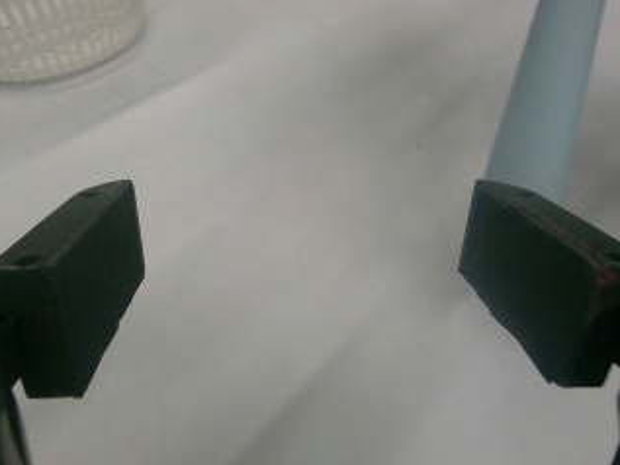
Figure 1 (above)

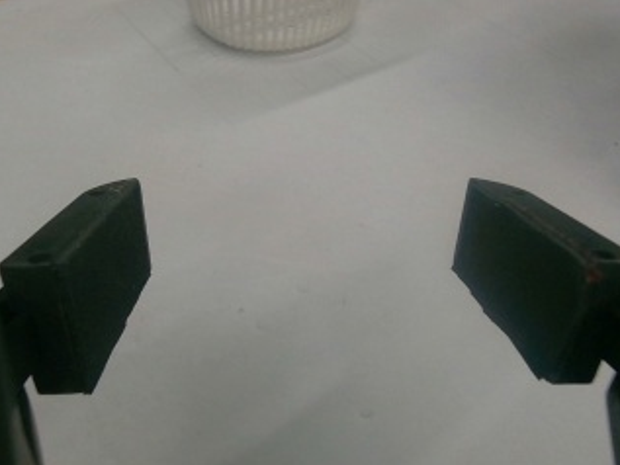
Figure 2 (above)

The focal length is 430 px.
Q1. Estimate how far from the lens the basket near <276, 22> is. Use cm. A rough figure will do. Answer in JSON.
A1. {"value_cm": 27}

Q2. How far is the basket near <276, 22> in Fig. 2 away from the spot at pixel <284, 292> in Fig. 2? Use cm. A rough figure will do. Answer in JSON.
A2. {"value_cm": 18}

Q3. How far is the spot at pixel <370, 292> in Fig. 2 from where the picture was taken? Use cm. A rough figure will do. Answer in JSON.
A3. {"value_cm": 19}

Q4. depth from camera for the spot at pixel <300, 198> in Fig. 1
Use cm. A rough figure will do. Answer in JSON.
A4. {"value_cm": 22}

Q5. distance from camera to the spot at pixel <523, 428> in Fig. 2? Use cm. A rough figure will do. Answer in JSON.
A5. {"value_cm": 16}

